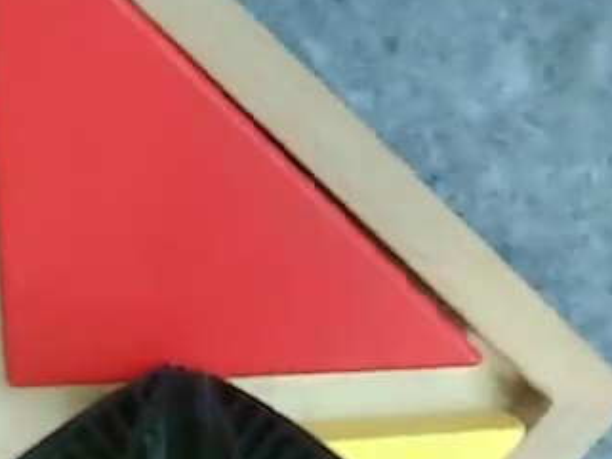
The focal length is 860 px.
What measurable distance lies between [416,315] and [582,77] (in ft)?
0.144

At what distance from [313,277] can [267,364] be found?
14mm

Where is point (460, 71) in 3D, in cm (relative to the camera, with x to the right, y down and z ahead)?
(2.2, -2.3, 12.8)

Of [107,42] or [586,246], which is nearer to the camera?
[107,42]

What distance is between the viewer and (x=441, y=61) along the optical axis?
0.418 feet

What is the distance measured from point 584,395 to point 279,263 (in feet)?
0.163

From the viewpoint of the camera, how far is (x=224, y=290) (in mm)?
116

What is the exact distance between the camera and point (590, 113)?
0.433ft

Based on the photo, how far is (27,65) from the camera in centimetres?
10.7

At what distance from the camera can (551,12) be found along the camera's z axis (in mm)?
129

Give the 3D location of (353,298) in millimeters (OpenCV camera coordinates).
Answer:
(7, 10, 120)

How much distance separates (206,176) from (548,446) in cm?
6.4

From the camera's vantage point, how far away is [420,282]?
0.125m

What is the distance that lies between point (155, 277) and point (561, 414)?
6.3 cm

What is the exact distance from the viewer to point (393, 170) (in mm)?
120

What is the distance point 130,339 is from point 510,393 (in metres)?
0.057

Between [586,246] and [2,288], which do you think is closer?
[2,288]

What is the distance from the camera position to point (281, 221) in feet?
0.382

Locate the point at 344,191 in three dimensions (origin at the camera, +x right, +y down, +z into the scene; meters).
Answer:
(0.005, -0.005, 0.119)

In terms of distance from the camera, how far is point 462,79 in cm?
12.8

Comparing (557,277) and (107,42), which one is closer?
(107,42)
